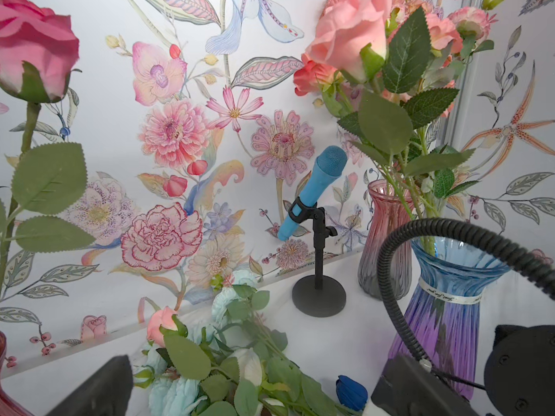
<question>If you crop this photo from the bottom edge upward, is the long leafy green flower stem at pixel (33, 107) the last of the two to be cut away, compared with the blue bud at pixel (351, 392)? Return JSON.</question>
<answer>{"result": "yes"}</answer>
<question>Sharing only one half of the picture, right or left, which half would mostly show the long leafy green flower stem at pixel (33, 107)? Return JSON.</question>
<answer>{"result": "left"}</answer>
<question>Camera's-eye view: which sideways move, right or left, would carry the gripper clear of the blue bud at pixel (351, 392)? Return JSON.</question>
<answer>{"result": "left"}</answer>
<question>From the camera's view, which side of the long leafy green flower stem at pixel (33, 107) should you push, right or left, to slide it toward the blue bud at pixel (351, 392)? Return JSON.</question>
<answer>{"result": "left"}</answer>
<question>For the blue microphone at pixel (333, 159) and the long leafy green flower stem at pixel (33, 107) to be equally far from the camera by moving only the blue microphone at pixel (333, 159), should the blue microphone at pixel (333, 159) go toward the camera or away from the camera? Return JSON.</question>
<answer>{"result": "toward the camera"}</answer>
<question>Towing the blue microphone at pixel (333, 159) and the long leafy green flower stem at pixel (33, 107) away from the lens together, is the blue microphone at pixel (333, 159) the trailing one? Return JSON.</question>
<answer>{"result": "no"}</answer>
